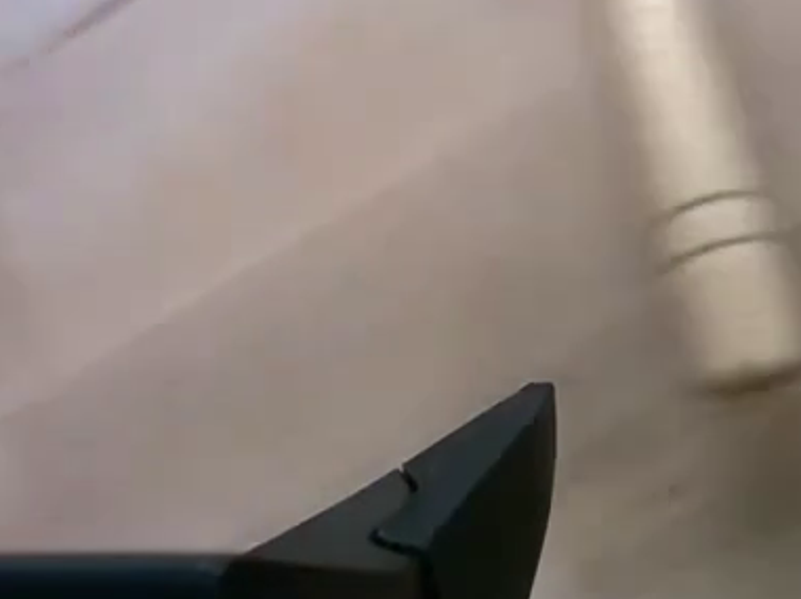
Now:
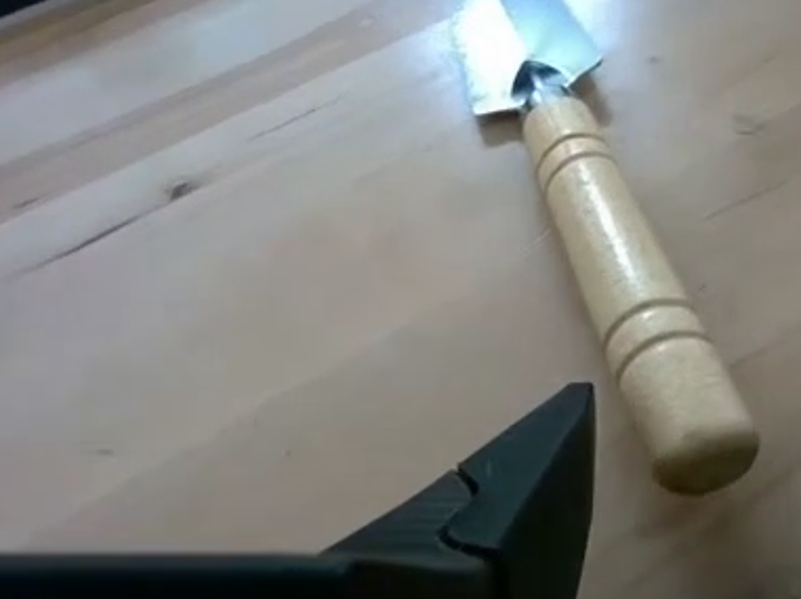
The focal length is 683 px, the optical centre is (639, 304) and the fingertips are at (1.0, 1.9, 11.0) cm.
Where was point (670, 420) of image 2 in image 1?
[715, 340]
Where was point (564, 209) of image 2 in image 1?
[622, 36]
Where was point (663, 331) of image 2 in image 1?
[720, 236]
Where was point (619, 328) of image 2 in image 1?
[670, 220]
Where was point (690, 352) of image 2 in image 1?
[748, 266]
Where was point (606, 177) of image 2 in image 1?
[678, 1]
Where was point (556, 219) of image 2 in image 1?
[614, 44]
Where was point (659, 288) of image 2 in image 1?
[725, 175]
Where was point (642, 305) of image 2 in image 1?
[700, 200]
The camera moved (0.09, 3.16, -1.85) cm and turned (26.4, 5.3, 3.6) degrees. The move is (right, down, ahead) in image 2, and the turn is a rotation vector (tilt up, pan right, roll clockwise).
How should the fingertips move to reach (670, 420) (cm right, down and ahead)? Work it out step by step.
Same point in image 1: (715, 340)
Lens distortion: small
Corrected for the turn = (715, 340) rotated by (-26.4, -5.3, -3.6) degrees = (670, 684)
Parallax in y = 684 - 420 = 264 px
Pixels from centre = 684 - 304 = 380 px
Depth = (focal length * move down - pixels from centre * move ahead) / parallax = (683 * 3.16 - 380 * (-1.85)) / 264 = (2158.28 - (-703)) / 264 = 2861.28 / 264 = 10.8 cm
Right of the camera = (x - centre x) * depth / focal length = (670 - 639) * 10.8 / 683 = 0.5 cm
Down from the camera = (y - centre y) * depth / focal length = (420 - 304) * 10.8 / 683 = 1.8 cm
Offset = (right, down, depth) - fingertips = (0.5, 1.8, 10.8) - (1.0, 1.9, 11.0) = (-0.5, -0.1, -0.2) cm
Between the fingers? yes
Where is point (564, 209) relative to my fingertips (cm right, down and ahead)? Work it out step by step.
Same point in image 1: (622, 36)
Lens distortion: small
Corrected for the turn = (622, 36) rotated by (-26.4, -5.3, -3.6) degrees = (554, 366)
Parallax in y = 366 - 209 = 157 px
Pixels from centre = 366 - 304 = 62 px
Depth = (focal length * move down - pixels from centre * move ahead) / parallax = (683 * 3.16 - 62 * (-1.85)) / 157 = (2158.28 - (-114.7)) / 157 = 2272.98 / 157 = 14.5 cm
Right of the camera = (x - centre x) * depth / focal length = (564 - 639) * 14.5 / 683 = -1.6 cm
Down from the camera = (y - centre y) * depth / focal length = (209 - 304) * 14.5 / 683 = -2.0 cm
Offset = (right, down, depth) - fingertips = (-1.6, -2.0, 14.5) - (1.0, 1.9, 11.0) = (-2.6, -3.9, 3.5) cm
Between the fingers? no
